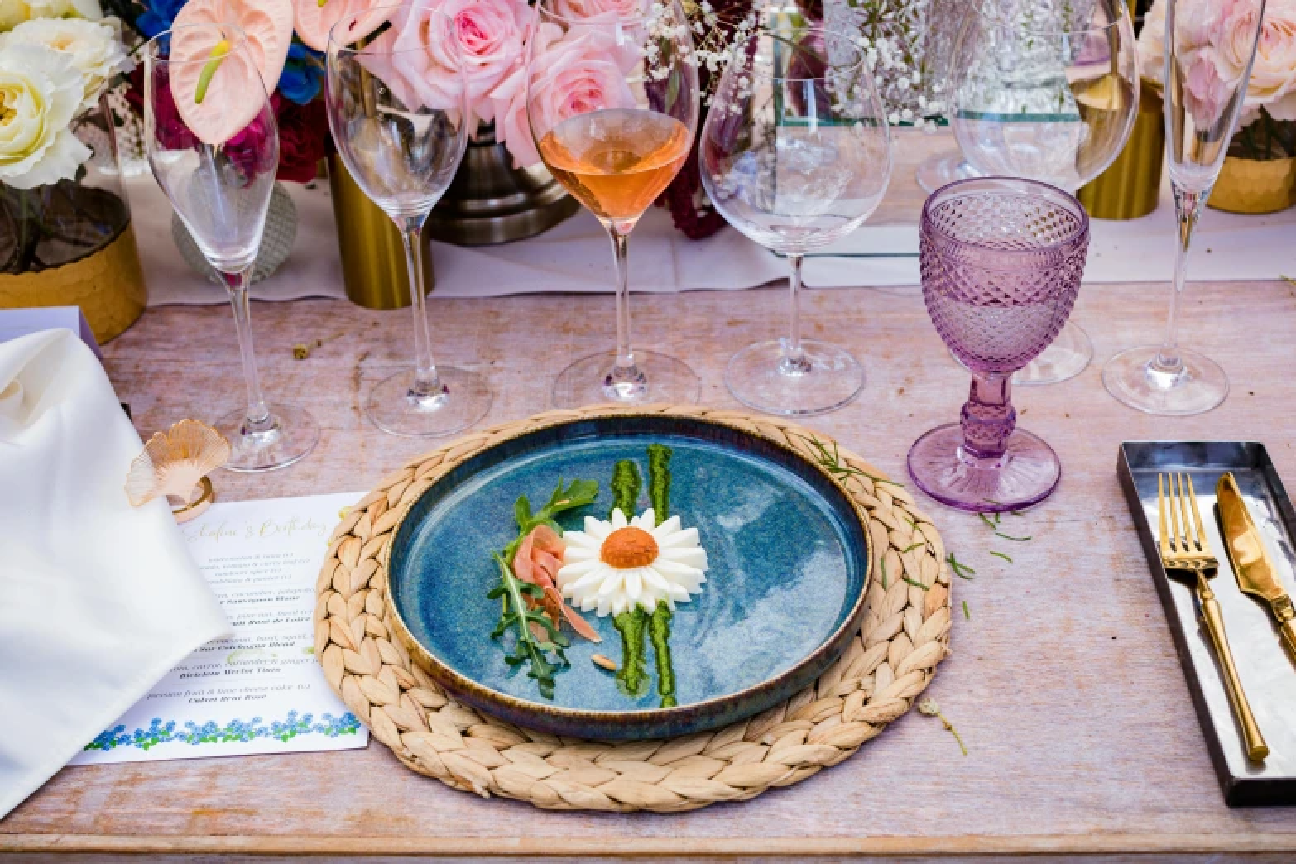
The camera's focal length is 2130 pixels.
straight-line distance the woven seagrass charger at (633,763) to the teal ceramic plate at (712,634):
9.3 cm.
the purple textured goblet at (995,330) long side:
18.6 cm.
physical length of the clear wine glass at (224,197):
25.3 cm.
